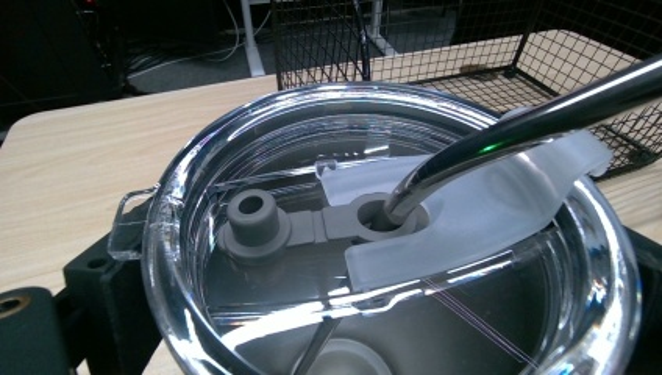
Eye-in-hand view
> Tell which is farther away: the spot at column 553, row 69 or the spot at column 142, row 39.
the spot at column 142, row 39
> Give me the depth of the spot at column 131, row 189.
approximately 29.1 centimeters
> Which is nearer to us in this shot, the spot at column 637, row 221 or the spot at column 644, row 153?
the spot at column 637, row 221
> Work out how much farther the spot at column 447, row 57 lies from the camera than the spot at column 155, row 121 does.
approximately 12.3 centimeters
> How far do you reckon the spot at column 553, row 69 is from the spot at column 142, row 39?
approximately 211.5 centimeters
> What's the distance between the spot at column 131, row 189 and the spot at column 155, row 121?
approximately 10.6 centimeters
> dist the spot at column 447, row 57 to the spot at column 637, row 221?
approximately 31.5 centimeters
